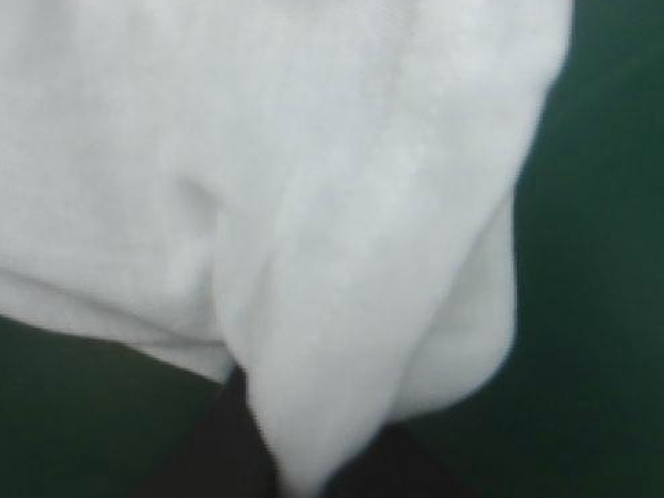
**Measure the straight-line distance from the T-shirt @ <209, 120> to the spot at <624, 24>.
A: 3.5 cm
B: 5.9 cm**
B

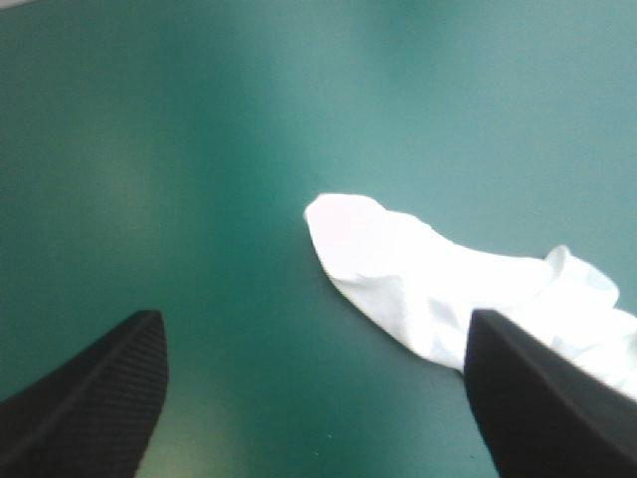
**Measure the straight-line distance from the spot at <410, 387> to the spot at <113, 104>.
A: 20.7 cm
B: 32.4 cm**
B

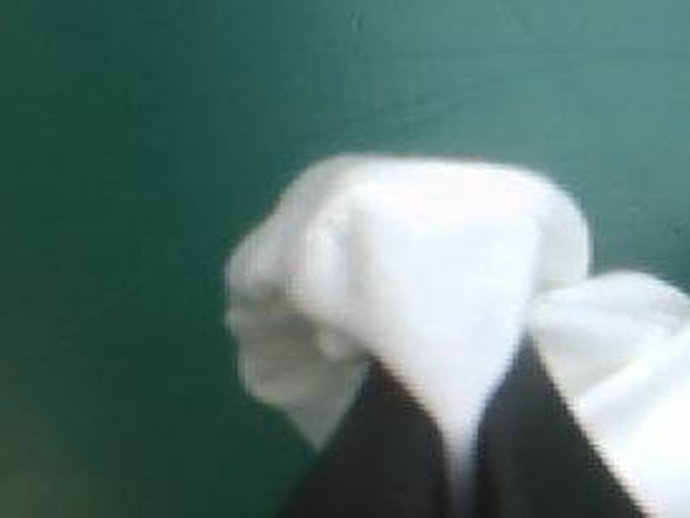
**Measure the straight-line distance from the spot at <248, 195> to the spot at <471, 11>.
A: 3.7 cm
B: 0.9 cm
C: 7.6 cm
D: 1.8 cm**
C

